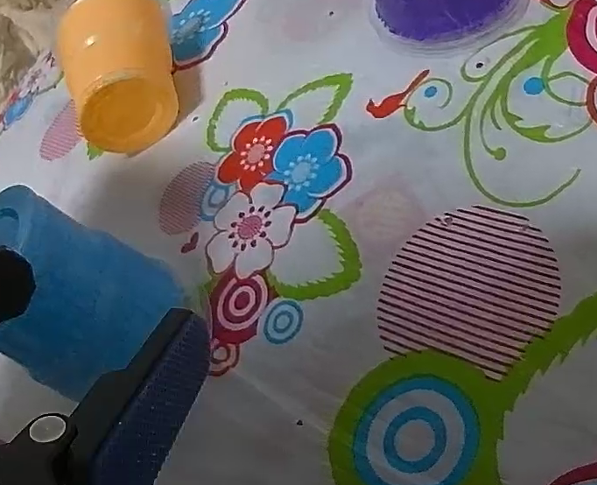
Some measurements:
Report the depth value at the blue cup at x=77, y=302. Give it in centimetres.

The depth is 15.9 cm.

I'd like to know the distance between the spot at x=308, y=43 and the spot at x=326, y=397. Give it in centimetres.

17.4 cm or so.

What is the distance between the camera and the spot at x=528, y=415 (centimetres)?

That's 13.7 cm.

